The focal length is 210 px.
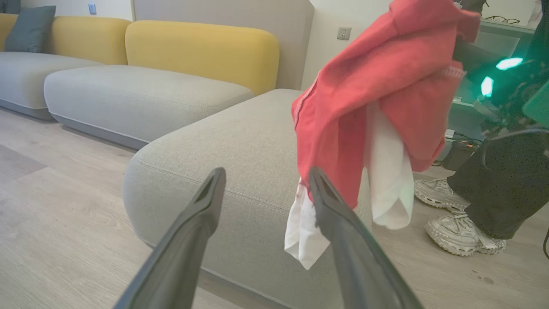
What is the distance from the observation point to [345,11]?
1.406m

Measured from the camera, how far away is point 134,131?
1048 mm

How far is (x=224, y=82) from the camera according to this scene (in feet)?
4.330

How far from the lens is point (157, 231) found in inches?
19.59

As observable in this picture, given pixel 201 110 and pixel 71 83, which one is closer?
pixel 201 110

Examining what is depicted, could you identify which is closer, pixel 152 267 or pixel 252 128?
pixel 152 267

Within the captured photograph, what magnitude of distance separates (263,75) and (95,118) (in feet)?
3.241

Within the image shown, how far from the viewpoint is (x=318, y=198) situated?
0.300 ft

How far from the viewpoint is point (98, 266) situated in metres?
0.577

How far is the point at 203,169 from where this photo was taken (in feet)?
1.504

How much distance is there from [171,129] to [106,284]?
61.6 centimetres

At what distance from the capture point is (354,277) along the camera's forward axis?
6.2cm

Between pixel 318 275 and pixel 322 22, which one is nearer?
pixel 318 275

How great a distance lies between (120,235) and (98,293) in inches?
7.61

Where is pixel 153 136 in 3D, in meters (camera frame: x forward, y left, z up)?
(1.004, 0.572, 0.055)

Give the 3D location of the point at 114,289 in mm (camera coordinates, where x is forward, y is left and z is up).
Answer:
(531, 415, -374)

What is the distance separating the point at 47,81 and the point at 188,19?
1046mm

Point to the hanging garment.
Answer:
(378, 85)
